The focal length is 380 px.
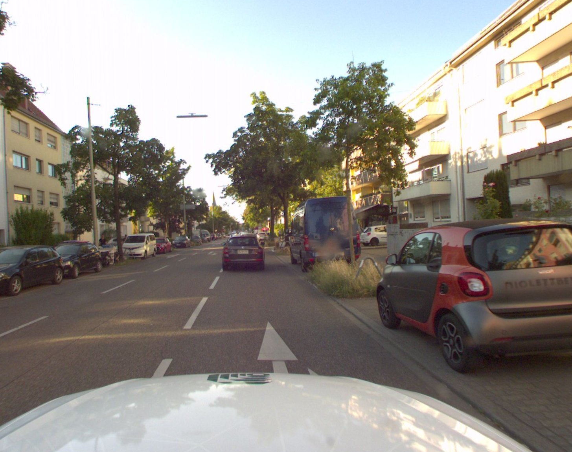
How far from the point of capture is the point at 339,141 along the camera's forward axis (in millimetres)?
11775

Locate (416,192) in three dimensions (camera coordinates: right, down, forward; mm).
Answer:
(9427, -2492, 29954)

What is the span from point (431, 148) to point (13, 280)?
2582 cm

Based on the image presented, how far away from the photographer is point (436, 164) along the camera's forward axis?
98.3 ft

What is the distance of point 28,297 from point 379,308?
9.93 metres

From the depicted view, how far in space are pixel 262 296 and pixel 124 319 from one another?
11.4ft

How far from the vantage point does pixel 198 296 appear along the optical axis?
9068mm

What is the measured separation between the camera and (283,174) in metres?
26.0

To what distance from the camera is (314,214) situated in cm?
1353

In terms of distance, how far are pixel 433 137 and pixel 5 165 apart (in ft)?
106

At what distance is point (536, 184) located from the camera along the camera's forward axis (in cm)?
2068

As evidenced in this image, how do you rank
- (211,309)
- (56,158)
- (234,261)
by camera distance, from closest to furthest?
1. (211,309)
2. (234,261)
3. (56,158)

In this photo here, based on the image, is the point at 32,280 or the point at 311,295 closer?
the point at 311,295

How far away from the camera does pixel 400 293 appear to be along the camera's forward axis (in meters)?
5.45

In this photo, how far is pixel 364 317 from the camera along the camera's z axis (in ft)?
22.7

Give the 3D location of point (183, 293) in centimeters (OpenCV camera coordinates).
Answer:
(-266, 169, 943)

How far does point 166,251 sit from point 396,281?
99.8ft

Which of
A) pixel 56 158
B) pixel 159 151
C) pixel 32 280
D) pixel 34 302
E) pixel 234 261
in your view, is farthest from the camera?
pixel 56 158

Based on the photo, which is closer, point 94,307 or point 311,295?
point 94,307

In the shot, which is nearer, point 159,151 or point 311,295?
point 311,295

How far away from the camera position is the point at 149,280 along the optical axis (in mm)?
12611

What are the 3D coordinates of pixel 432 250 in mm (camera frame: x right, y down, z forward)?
(1702, 285, 4830)

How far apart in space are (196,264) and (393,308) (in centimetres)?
1382
